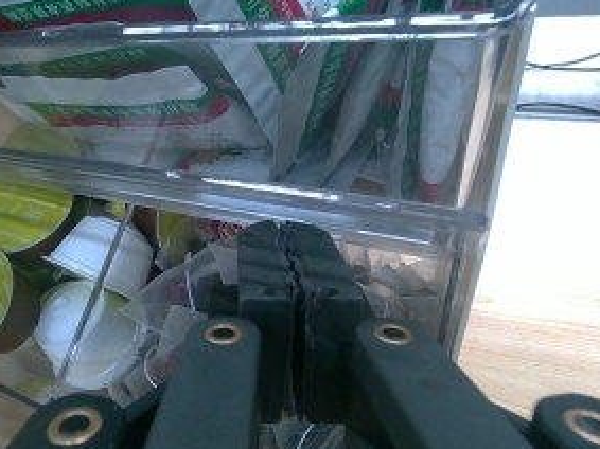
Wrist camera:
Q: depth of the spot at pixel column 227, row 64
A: 100 mm.
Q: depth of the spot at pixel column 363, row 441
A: 69 mm.
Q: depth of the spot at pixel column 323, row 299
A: 77 mm.
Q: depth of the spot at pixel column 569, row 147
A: 387 mm.
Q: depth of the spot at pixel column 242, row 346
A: 68 mm.
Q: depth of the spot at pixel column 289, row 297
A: 79 mm.
